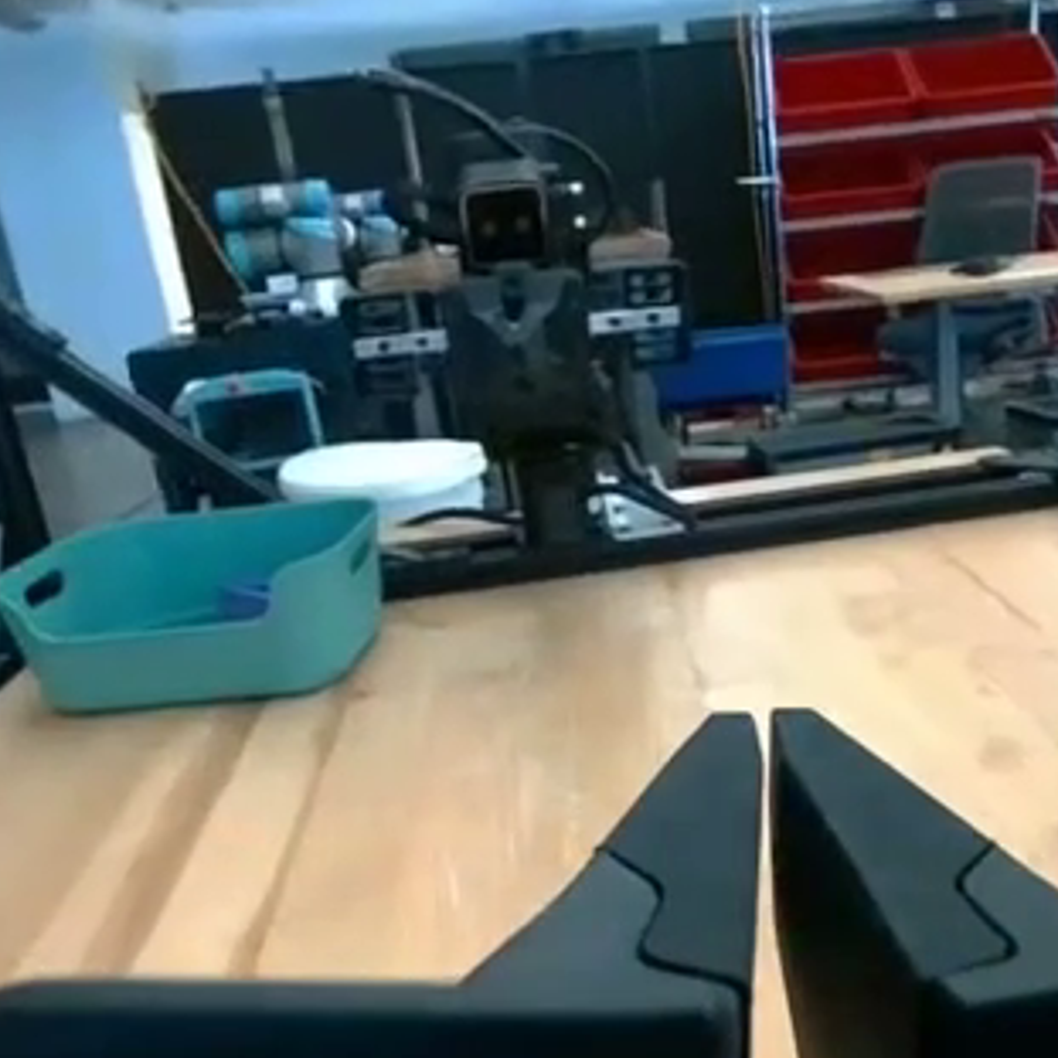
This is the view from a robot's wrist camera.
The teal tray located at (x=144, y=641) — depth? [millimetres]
The camera is separated from the teal tray located at (x=144, y=641) by 598 millimetres.
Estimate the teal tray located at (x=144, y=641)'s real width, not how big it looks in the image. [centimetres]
Edge to edge, the teal tray located at (x=144, y=641) spans 19.8 centimetres.
